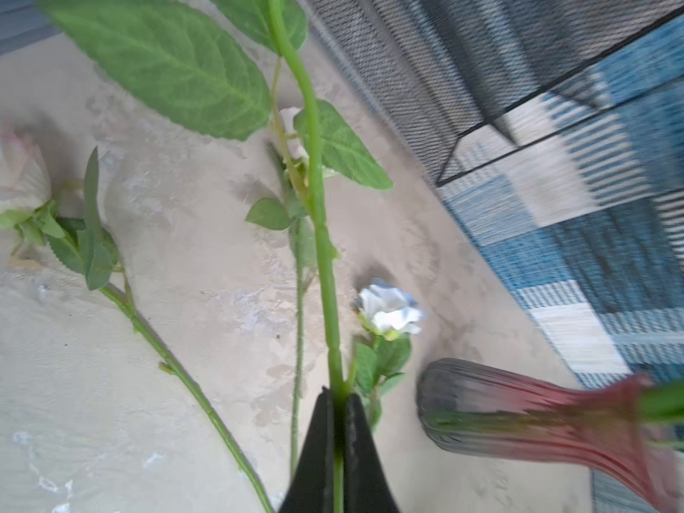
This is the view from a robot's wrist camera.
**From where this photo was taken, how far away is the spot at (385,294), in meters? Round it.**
0.32 meters

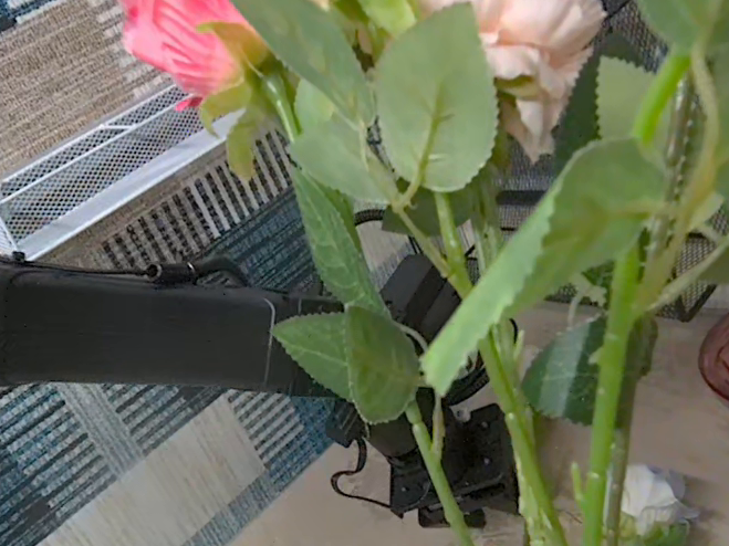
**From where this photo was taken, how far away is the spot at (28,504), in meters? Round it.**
0.71 meters

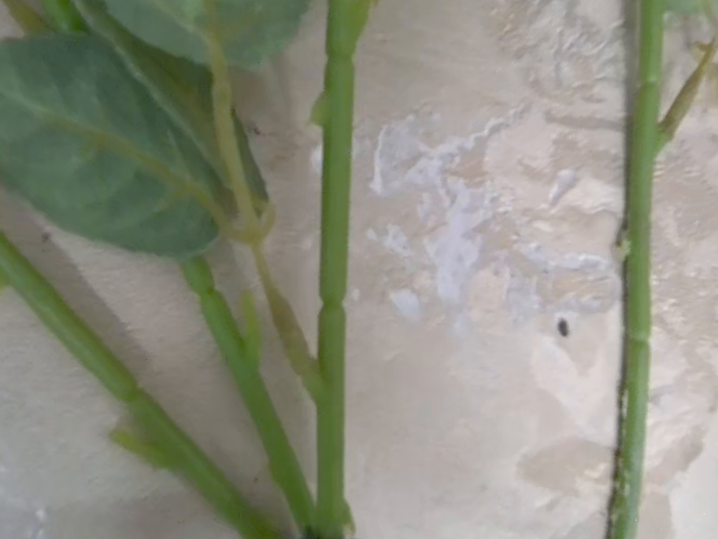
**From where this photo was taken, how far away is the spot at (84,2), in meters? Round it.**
0.09 meters

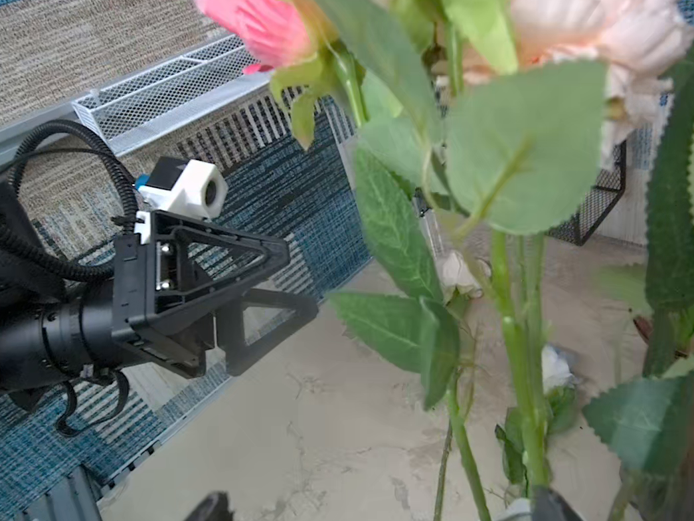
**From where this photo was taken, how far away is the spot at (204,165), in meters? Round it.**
0.35 meters

